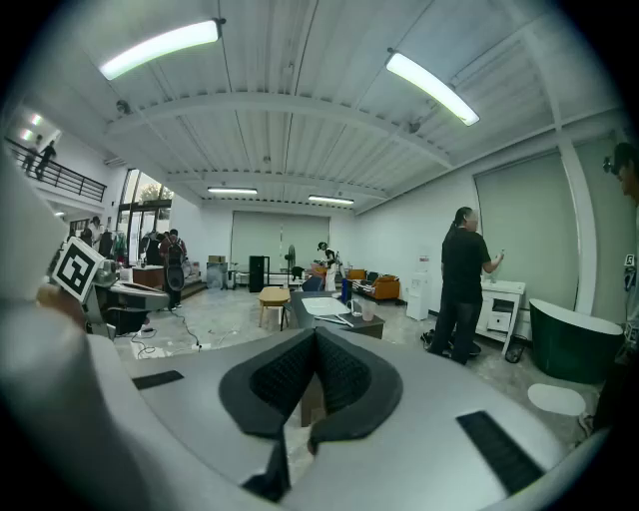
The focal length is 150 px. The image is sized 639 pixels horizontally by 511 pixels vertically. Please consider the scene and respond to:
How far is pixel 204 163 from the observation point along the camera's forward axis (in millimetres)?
2351

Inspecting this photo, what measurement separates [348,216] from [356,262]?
5.819ft

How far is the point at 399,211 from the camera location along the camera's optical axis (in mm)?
3485

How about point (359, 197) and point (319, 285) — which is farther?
point (359, 197)

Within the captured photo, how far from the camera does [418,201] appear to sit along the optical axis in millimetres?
2915

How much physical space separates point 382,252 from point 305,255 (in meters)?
2.571

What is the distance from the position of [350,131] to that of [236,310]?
362.8 cm

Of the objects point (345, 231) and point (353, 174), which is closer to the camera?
point (353, 174)

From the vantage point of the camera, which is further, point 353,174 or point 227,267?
point 227,267

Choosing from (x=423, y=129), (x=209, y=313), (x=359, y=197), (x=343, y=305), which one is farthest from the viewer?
(x=359, y=197)

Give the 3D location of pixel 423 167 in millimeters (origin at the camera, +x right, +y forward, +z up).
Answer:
(2087, 2378, 1698)

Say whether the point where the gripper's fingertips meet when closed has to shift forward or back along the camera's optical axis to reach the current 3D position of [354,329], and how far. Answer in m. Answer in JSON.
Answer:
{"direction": "forward", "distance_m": 0.603}

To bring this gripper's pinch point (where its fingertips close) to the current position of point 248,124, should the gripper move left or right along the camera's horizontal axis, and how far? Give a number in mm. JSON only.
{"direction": "left", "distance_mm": 967}

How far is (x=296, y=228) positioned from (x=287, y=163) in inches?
105.24

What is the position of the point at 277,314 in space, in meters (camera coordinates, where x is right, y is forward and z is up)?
(-0.769, 2.658, -1.161)

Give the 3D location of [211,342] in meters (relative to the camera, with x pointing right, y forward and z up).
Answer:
(-1.323, 1.471, -1.113)

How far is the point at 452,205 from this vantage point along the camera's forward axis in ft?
7.132

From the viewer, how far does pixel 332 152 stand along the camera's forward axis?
230.9 cm

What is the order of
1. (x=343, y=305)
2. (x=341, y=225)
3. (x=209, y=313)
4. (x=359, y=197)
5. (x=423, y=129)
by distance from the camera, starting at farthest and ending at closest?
(x=341, y=225)
(x=359, y=197)
(x=209, y=313)
(x=423, y=129)
(x=343, y=305)

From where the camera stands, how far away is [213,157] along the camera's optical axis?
2233 millimetres

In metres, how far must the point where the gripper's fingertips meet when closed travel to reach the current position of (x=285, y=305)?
2.074

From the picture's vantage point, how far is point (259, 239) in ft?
16.031

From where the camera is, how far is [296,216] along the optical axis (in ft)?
16.958

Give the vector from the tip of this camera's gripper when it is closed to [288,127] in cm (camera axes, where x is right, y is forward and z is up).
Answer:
(-41.2, 162.0, 181.5)

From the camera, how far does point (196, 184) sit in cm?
316.2

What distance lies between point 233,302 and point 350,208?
188.04 inches

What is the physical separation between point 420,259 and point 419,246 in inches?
28.30
